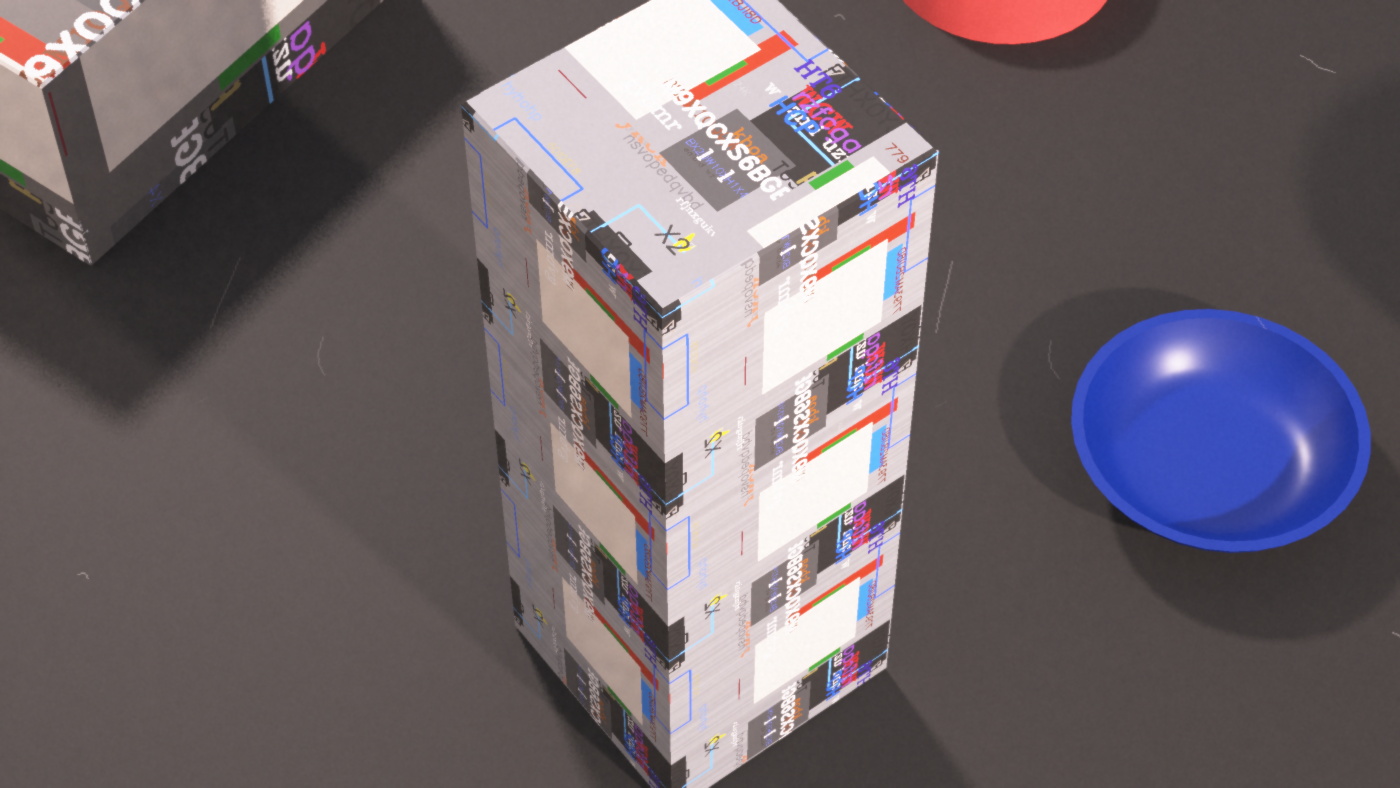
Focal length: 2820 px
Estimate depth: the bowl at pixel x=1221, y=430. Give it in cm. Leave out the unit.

73.9

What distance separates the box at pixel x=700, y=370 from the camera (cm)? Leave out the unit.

54.3

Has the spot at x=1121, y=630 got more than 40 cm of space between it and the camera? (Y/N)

Y

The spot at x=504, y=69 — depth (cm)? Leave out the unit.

82.1

